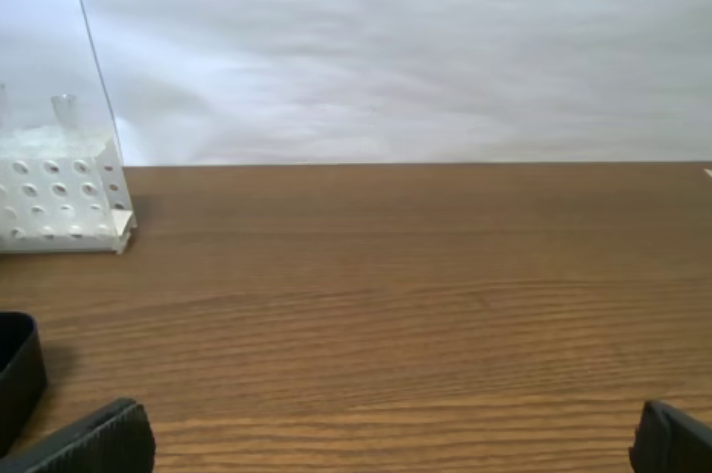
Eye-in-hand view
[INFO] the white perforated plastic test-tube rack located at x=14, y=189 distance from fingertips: 0.434 metres
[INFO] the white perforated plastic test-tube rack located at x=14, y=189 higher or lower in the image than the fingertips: higher
